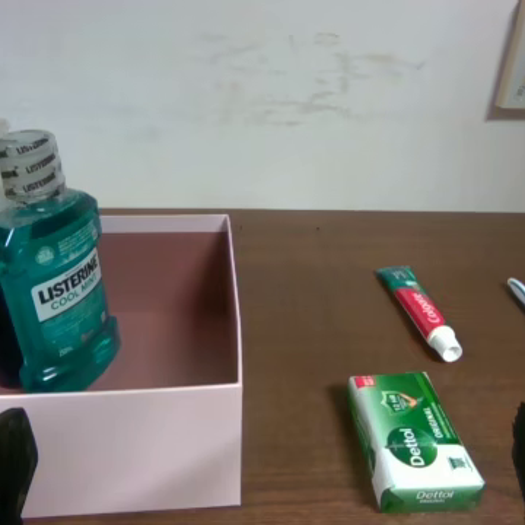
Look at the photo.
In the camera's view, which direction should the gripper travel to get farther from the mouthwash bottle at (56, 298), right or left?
right

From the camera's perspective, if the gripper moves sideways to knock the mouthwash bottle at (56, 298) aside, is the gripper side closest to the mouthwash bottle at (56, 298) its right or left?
left

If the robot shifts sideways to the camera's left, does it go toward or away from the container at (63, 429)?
toward

